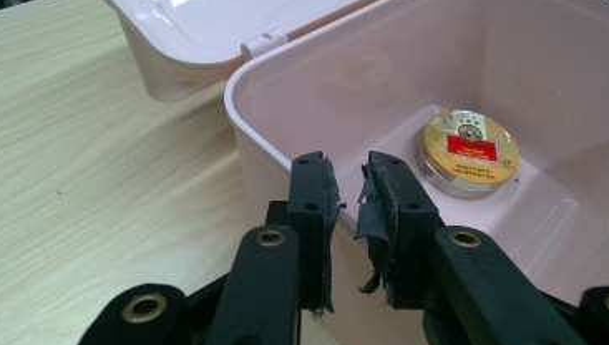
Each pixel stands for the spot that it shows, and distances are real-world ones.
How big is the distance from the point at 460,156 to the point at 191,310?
0.233 m

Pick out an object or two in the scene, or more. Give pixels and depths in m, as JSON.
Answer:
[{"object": "tin", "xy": [468, 151], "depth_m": 0.256}, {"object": "lid", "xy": [214, 17], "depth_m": 0.237}]

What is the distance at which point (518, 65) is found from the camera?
0.251m

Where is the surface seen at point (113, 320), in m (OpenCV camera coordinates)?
(-0.030, 0.023, 0.057)

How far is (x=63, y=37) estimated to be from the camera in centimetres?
35.8

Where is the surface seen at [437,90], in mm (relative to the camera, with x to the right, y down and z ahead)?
(111, -69, 298)

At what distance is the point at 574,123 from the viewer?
0.241m

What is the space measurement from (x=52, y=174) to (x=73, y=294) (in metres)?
0.096

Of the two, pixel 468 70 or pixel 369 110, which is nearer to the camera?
pixel 369 110

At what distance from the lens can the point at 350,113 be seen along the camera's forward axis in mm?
232

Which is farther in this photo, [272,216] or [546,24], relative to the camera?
[546,24]

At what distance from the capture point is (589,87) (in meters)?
0.223

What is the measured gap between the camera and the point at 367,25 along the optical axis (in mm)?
185

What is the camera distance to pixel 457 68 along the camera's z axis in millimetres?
279

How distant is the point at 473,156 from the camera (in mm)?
254

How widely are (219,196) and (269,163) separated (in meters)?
0.154

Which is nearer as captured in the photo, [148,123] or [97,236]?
[97,236]

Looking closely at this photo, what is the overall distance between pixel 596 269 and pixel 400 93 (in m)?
0.176
